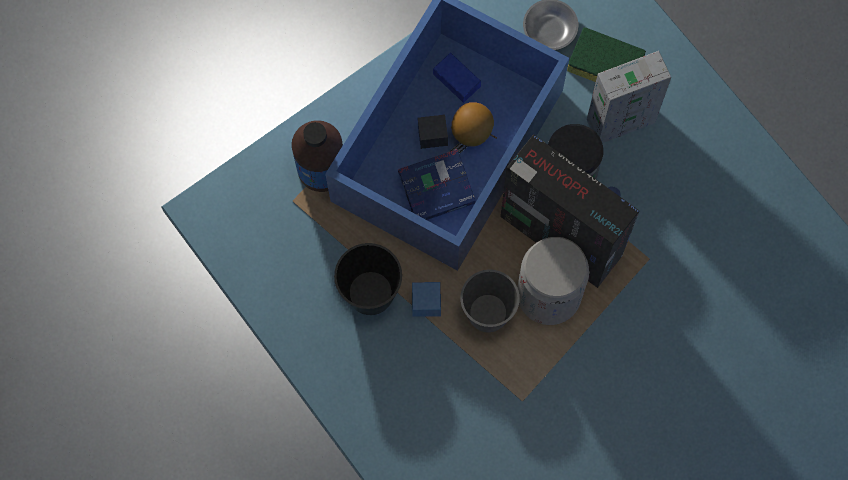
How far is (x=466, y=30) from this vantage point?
236.6 cm

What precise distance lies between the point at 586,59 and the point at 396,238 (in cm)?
36.4

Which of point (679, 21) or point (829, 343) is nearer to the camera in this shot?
point (829, 343)

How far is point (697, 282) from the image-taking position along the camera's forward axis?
7.644ft

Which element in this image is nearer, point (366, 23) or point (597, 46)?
point (597, 46)

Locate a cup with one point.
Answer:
(489, 299)

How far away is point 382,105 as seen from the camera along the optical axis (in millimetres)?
2308

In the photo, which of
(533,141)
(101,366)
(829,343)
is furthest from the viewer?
(101,366)

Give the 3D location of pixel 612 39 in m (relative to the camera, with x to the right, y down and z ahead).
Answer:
(0.263, -0.279, 2.398)

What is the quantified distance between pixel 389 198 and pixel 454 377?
0.264 meters

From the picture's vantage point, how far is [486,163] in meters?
2.373

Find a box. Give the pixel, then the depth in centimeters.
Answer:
[437, 185], 232.7 centimeters

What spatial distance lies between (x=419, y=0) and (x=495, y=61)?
0.999 meters

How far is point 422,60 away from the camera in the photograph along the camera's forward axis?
240.2 cm

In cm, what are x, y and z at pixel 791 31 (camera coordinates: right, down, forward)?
(71.7, -40.7, 335.8)

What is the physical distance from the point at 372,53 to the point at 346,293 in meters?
1.143

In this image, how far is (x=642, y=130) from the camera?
7.845 ft

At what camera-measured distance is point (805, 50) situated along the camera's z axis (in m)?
3.347

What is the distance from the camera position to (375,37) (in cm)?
336.0
